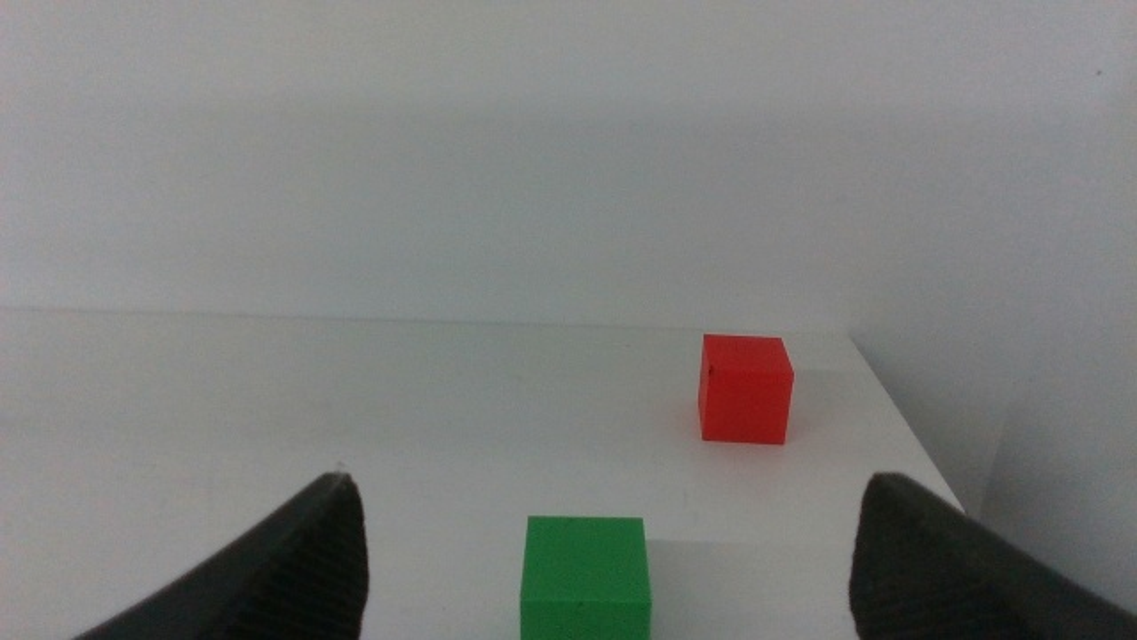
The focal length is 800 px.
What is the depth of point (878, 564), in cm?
11.1
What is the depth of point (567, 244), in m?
0.628
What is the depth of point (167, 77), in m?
0.574
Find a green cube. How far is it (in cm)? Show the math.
Location: (585, 573)
Edges: (523, 577), (649, 577)
Apparent span = 649 - 523 = 126 px
Actual span: about 4.9 cm
Distance from the camera = focal length * actual span / apparent span = 800 * 4.9 / 126 = 31.1 cm
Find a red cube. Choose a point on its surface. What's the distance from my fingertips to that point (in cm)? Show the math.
Where the fingertips would meet: at (614, 532), depth: about 11.9 cm
Red cube: at (745, 390), depth: about 48.3 cm
Ahead = object depth - fingertip depth = 48.3 - 11.9 = 36.4 cm
Right of the fingertips: about 9.9 cm
Down from the fingertips: about 1.1 cm
Total distance = sqrt(ahead^2 + right^2 + down^2) = sqrt(36.4^2 + 9.9^2 + 1.1^2) = 37.7 cm
